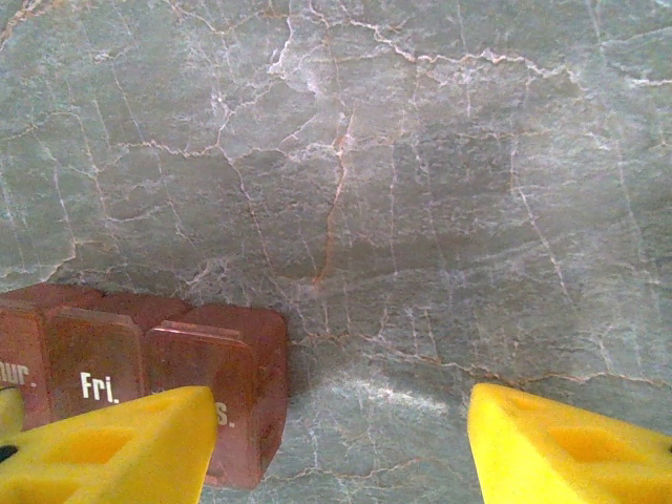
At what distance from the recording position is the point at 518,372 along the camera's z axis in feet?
0.317

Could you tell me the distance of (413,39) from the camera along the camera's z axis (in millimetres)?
89

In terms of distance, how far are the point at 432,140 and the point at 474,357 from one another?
2.06 inches

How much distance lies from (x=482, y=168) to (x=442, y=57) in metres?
0.025

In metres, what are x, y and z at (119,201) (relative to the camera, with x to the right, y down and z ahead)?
(-0.063, -0.013, 0.116)

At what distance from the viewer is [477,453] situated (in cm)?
8.8

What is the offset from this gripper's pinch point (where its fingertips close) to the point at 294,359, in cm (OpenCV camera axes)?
(-1.3, -0.5, 1.8)

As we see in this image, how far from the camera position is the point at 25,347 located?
0.103 meters

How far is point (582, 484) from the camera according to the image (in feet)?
0.180

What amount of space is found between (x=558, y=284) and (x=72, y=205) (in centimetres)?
13.2

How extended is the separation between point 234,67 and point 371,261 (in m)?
0.058

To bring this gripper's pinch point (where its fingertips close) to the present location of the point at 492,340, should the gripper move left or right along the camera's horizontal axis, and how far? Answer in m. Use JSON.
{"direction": "right", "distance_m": 0.036}

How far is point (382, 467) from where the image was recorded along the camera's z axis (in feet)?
0.363

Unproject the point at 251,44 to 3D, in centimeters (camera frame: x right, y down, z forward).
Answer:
(-2.1, -4.9, 9.8)

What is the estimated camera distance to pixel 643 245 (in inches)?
3.35

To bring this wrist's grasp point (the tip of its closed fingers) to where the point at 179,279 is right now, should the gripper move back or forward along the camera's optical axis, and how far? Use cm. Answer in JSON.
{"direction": "forward", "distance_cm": 2.2}

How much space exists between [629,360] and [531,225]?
0.122ft

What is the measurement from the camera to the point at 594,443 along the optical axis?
7.0 cm

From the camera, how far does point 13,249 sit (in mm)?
129

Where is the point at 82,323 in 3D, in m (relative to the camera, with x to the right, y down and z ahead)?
(-0.062, 0.018, 0.098)

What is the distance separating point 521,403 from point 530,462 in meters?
0.016

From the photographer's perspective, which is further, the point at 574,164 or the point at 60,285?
the point at 60,285

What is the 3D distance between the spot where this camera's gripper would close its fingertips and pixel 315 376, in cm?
1.8

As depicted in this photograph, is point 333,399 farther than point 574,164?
Yes
